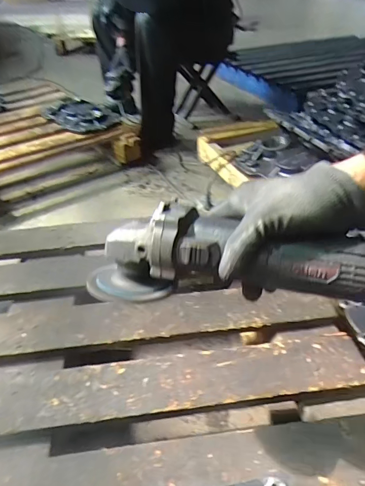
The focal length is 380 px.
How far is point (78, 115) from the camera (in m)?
1.408
